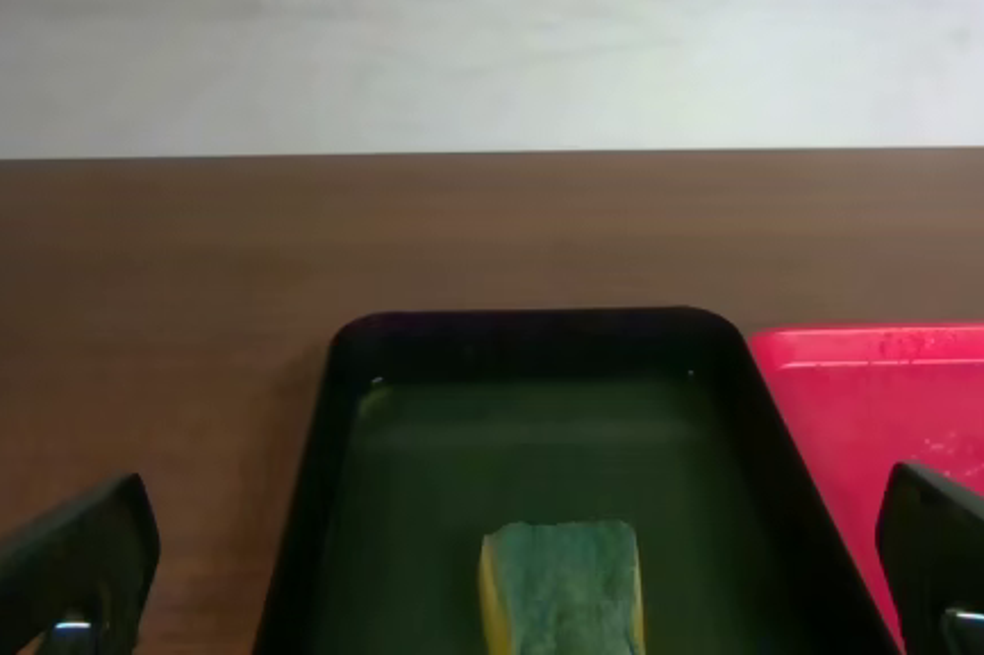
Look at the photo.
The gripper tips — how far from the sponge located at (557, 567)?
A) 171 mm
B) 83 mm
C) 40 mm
A
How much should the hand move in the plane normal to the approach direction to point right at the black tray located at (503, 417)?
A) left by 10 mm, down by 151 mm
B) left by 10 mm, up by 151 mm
A
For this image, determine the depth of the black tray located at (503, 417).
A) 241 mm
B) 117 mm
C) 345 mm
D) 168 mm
C
